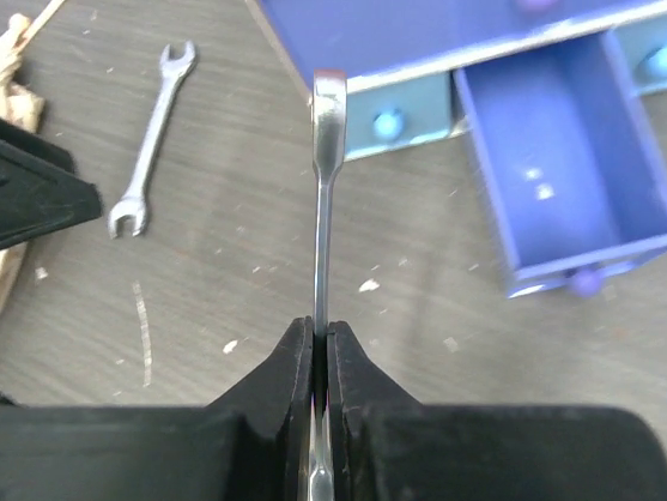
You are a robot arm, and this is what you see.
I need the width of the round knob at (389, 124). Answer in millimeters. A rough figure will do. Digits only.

18

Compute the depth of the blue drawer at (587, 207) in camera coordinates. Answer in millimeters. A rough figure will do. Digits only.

283

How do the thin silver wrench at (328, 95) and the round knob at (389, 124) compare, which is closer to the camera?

thin silver wrench

